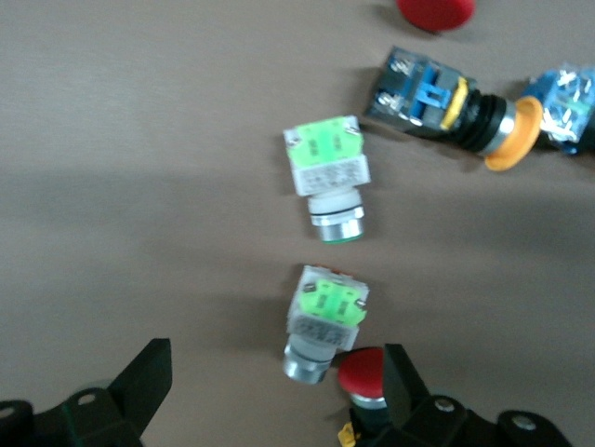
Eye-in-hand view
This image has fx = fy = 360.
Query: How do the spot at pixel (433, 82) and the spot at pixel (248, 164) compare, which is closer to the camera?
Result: the spot at pixel (433, 82)
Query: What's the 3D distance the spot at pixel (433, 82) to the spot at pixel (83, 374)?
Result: about 26.2 cm
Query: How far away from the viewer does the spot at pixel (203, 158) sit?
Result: about 20.3 cm
